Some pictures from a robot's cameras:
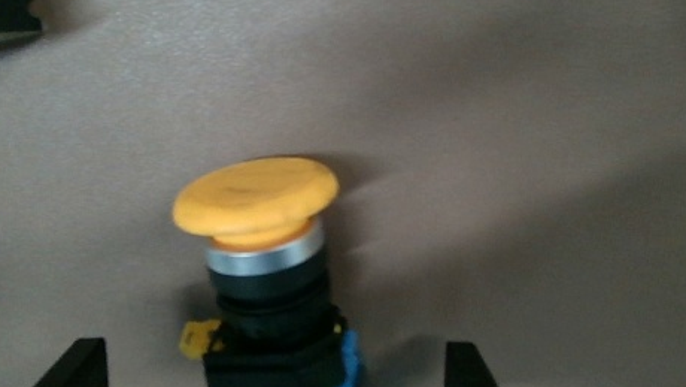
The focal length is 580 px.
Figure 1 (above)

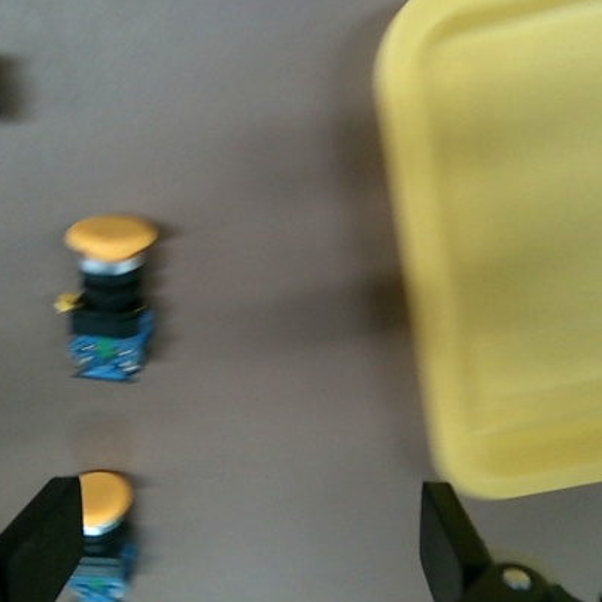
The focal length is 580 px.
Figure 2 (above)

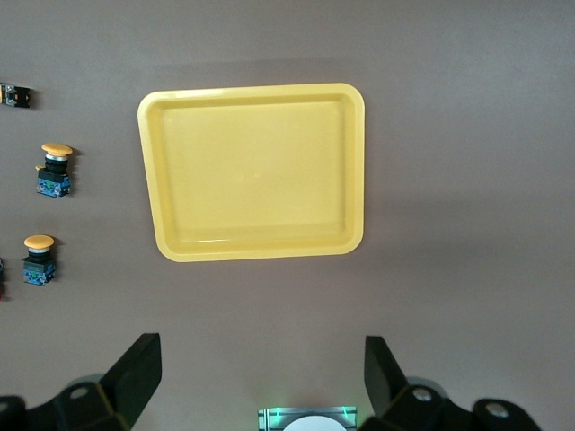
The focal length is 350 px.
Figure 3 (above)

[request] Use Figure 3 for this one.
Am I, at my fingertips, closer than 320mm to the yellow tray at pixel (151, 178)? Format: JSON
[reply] {"estimate": false}
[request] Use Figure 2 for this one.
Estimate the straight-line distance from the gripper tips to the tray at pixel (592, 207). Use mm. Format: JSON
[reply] {"estimate_mm": 222}
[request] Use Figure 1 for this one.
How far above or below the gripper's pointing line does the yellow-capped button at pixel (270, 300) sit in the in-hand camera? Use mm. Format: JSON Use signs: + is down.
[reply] {"down_mm": -28}
